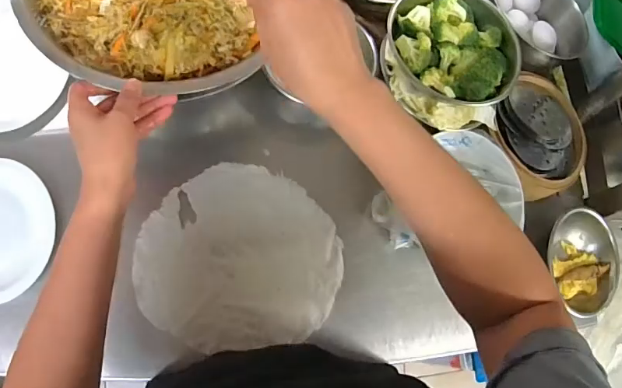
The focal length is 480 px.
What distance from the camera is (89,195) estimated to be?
1.167ft

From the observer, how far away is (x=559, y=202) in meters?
0.681

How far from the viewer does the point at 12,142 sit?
551 millimetres

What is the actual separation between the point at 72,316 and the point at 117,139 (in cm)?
15.2

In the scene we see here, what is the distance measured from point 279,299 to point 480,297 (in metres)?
0.274

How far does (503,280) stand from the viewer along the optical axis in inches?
12.92

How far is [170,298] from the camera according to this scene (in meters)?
0.530

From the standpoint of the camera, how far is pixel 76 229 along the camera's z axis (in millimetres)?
346

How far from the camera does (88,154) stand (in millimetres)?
369

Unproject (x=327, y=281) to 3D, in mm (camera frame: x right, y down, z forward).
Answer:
(21, 106, 575)

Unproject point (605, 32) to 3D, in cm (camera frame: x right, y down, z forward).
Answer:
(48.5, -25.3, 63.3)

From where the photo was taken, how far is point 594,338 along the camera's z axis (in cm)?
75.7

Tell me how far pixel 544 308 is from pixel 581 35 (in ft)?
1.816

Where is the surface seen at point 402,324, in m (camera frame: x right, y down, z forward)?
(0.119, 0.161, 0.581)

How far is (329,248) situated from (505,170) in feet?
0.825

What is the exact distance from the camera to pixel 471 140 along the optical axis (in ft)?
1.930

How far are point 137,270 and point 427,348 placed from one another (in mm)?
376
